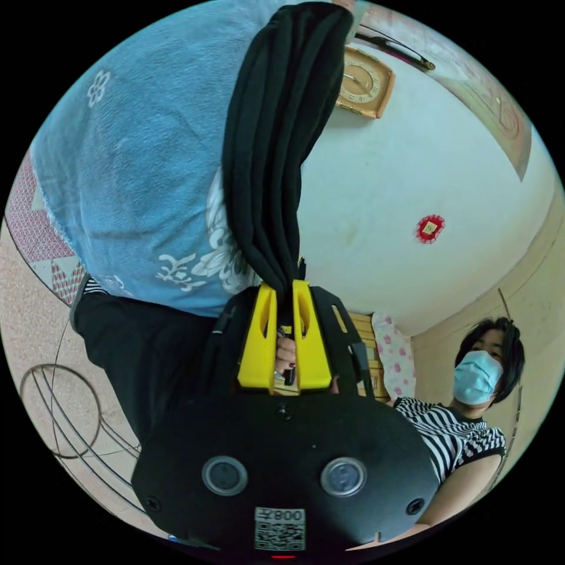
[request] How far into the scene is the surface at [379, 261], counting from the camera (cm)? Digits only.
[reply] 163.8
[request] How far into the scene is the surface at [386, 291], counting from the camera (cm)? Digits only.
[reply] 199.7
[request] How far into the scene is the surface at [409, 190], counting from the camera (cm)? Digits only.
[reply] 97.1
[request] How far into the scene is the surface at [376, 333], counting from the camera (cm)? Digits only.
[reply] 226.5
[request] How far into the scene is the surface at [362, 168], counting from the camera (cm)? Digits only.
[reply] 96.1
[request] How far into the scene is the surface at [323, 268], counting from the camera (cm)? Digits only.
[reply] 187.9
